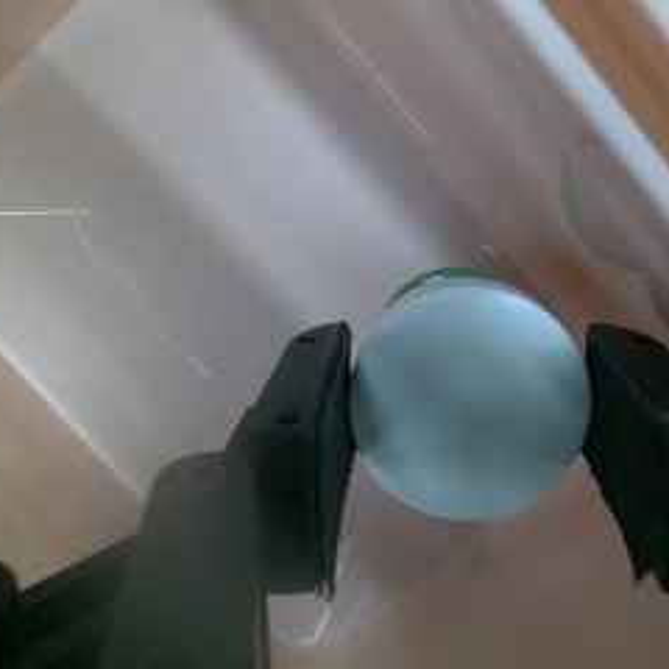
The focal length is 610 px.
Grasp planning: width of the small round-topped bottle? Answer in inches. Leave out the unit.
1.4

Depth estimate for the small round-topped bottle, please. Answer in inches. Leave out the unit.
3.5

